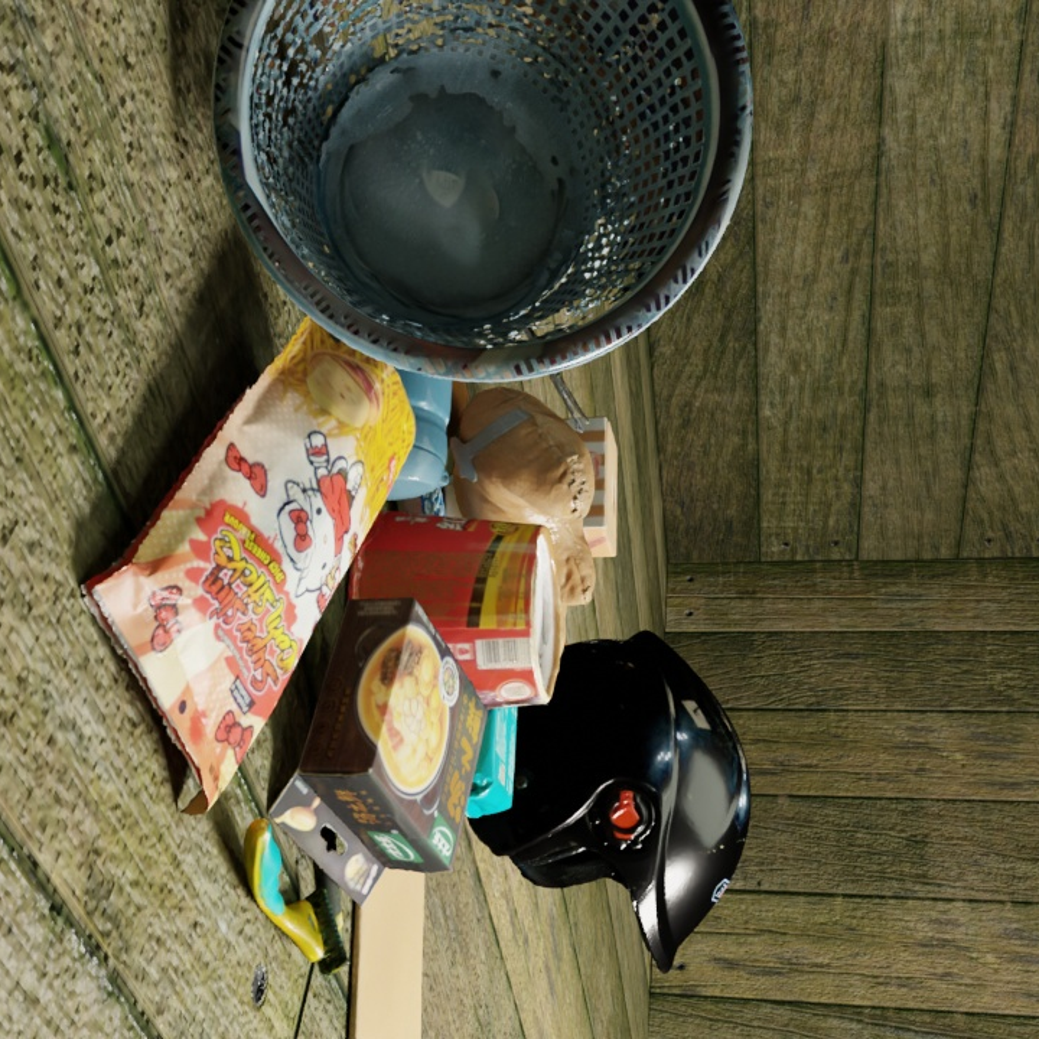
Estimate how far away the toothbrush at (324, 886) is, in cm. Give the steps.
Edges: (314, 701), (348, 959)
Real span parallel to the image plane ≈ 13.7 cm
Apparent span = √((348 − 314)² + (959 − 701)²) = 260 px
Focal length ≈ 1320 px
Distance from the camera = focal length × real span / apparent span = 1320 × 13.7 / 260 = 69.6 cm
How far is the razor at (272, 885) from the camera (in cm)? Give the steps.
Edges: (244, 849), (346, 954)
Real span parallel to the image plane ≈ 6.8 cm
Apparent span = √((346 − 244)² + (954 − 849)²) = 146 px
Distance from the camera = focal length × real span / apparent span = 1320 × 6.8 / 146 = 61.5 cm
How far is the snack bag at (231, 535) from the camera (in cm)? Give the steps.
Edges: (413, 415), (180, 805)
Real span parallel to the image plane ≈ 19.3 cm
Apparent span = √((413 − 180)² + (805 − 415)²) = 454 px
Distance from the camera = focal length × real span / apparent span = 1320 × 19.3 / 454 = 56.1 cm
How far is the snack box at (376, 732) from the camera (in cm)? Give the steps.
Edges: (438, 632), (342, 888)
Real span parallel to the image plane ≈ 14.3 cm
Apparent span = √((438 − 342)² + (888 − 632)²) = 273 px
Distance from the camera = focal length × real span / apparent span = 1320 × 14.3 / 273 = 69.1 cm
